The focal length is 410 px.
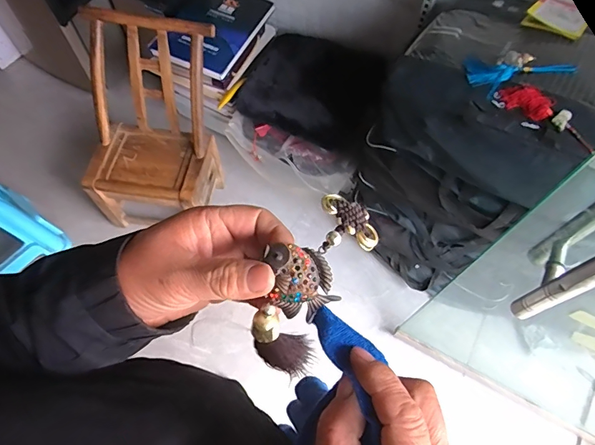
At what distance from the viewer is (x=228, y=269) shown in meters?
0.253

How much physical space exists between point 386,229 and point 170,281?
135.7cm

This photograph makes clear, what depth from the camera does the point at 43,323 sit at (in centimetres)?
27.3

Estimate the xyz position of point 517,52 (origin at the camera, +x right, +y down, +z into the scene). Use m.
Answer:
(0.544, -0.421, 1.011)

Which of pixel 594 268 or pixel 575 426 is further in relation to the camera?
pixel 575 426

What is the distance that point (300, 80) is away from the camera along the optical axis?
1542mm

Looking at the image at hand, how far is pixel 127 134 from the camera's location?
1529 millimetres

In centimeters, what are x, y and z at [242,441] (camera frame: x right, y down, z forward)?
(-4.4, 17.7, 33.4)

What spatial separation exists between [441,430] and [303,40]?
1736 mm

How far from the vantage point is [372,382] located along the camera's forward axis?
0.230 meters

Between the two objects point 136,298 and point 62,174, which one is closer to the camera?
point 136,298

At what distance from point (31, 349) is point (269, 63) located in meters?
1.498

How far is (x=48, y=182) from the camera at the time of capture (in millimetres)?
2079

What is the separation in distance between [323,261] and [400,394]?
89mm

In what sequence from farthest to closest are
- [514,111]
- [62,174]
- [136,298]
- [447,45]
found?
[62,174] > [447,45] > [514,111] > [136,298]

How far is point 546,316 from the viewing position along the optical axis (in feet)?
4.731

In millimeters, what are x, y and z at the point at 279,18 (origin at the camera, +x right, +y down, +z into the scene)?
(-78, -878, 1760)

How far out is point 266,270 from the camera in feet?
0.815

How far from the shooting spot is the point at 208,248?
28.0 centimetres

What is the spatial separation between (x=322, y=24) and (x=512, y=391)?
160.0cm

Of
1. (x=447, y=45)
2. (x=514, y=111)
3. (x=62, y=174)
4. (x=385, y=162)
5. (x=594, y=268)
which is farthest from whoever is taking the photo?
(x=62, y=174)

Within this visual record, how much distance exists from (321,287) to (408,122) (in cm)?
93.7

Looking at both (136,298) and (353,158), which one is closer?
(136,298)
